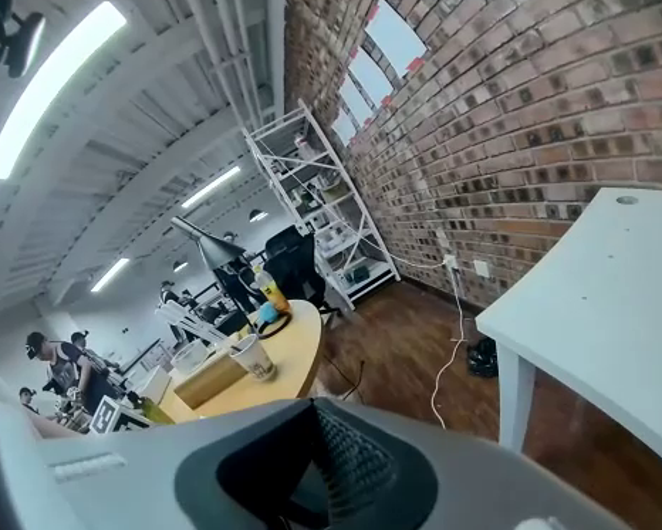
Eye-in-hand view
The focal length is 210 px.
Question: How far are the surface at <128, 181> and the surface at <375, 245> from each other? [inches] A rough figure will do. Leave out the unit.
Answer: 144

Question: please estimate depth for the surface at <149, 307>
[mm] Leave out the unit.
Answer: 3429

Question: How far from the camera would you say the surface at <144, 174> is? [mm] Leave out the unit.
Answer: 2466

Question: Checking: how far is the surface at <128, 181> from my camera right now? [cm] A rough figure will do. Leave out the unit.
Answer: 240

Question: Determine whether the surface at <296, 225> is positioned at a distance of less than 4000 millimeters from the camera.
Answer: yep

